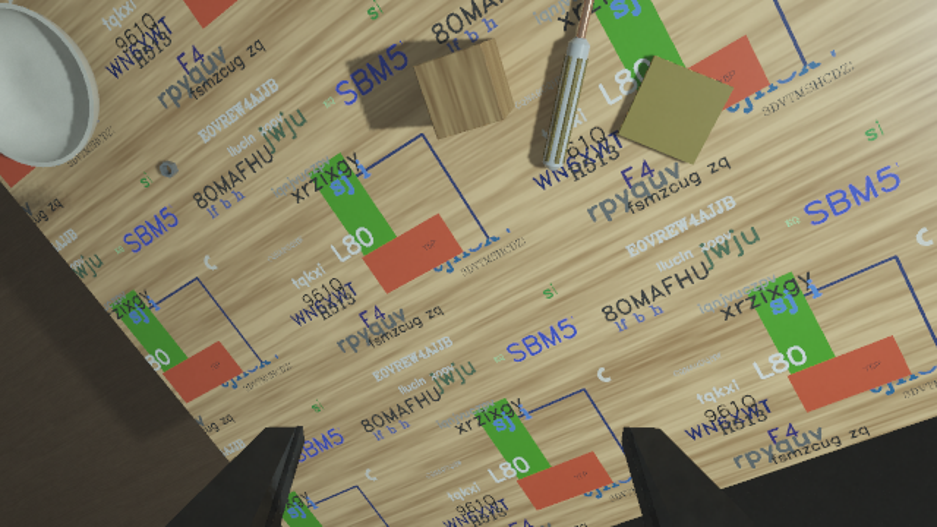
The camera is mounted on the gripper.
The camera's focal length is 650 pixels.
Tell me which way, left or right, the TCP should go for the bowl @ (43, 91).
left
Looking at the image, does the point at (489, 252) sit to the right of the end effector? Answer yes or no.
Yes.
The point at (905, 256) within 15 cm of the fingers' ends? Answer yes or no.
No.
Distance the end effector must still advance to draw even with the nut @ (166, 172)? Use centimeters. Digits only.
31.4
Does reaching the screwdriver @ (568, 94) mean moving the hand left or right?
right
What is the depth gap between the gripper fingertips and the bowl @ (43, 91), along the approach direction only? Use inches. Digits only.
13.1
